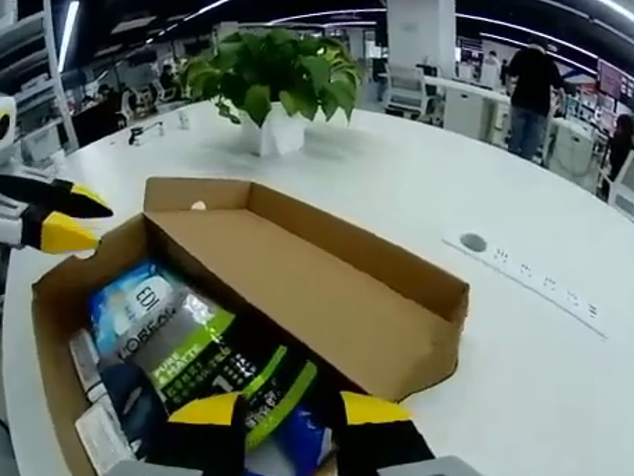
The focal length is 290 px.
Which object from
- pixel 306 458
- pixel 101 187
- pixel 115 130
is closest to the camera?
pixel 306 458

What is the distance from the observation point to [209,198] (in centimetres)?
34.3

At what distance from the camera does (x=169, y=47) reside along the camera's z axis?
482.2 cm

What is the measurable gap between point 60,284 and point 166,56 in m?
6.878

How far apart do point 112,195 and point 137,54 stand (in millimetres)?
6504

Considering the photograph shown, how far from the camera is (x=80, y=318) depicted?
0.227 metres

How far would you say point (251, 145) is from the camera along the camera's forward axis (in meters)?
0.640

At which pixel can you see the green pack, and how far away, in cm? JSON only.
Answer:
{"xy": [224, 363], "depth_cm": 15.9}

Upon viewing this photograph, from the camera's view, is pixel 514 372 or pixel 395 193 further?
pixel 395 193

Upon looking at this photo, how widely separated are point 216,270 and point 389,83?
3.359 metres

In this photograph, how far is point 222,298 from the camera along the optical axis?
7.99 inches

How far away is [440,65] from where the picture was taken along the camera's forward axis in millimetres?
4120

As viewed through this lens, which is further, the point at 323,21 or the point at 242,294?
the point at 323,21

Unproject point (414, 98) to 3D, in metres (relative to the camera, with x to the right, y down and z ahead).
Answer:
(1.078, -1.521, 2.792)

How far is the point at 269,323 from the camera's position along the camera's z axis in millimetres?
166

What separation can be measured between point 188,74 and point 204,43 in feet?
21.543

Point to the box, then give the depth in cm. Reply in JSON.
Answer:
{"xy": [259, 294], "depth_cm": 18.7}

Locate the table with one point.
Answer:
[564,397]

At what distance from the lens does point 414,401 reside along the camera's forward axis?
0.650 feet

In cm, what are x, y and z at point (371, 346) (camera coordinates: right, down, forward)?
(3.5, 6.6, 16.7)
